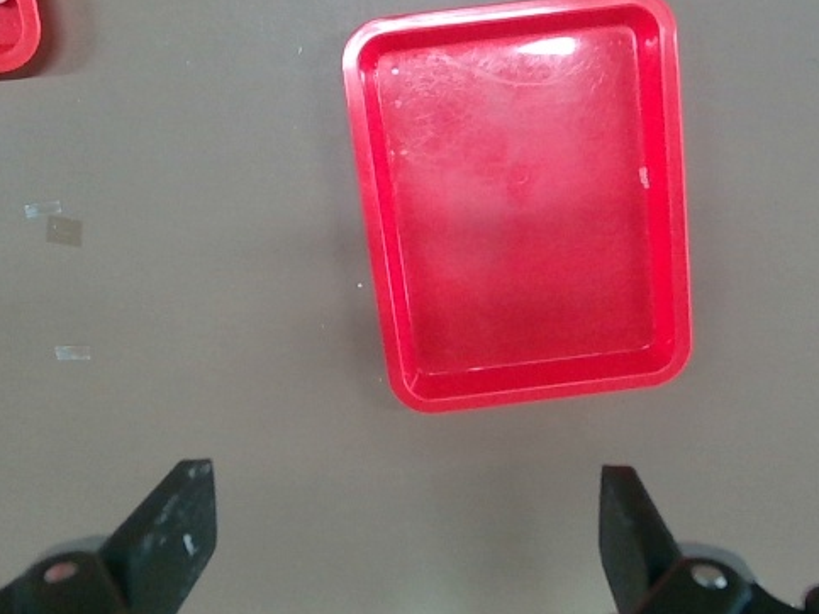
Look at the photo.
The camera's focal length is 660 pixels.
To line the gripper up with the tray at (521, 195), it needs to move 0.070 metres right.
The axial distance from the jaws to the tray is 0.407 metres.
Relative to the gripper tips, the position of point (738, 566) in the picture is lower.
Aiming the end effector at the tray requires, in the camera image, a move up.
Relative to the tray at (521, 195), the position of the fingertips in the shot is lower.
